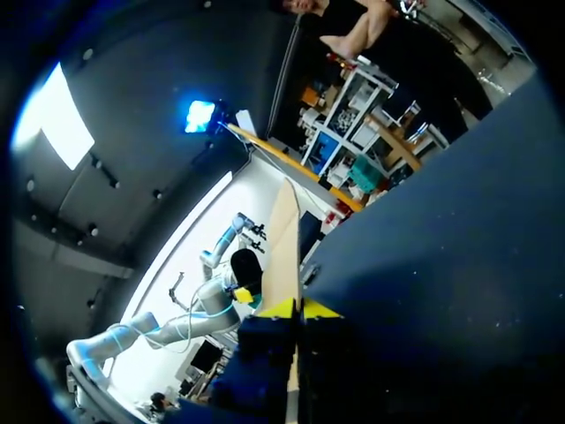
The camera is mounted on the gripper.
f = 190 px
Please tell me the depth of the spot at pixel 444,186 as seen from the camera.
22.4 cm
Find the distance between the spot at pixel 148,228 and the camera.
267.4 cm
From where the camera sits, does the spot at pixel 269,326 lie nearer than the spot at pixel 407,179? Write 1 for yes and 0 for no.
1
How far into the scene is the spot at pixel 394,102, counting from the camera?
102.4 cm
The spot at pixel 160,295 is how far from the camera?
252.3 cm
